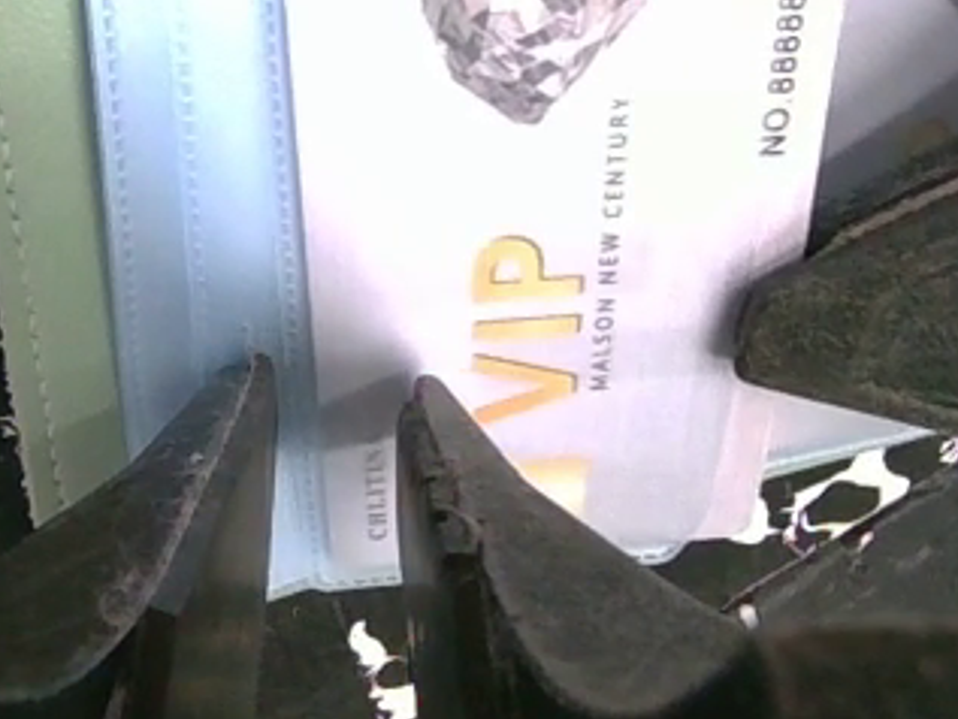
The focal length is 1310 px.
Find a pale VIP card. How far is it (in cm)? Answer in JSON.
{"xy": [560, 49], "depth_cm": 13.5}
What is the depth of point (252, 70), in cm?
13.0
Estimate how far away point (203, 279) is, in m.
0.141
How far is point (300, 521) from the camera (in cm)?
16.2
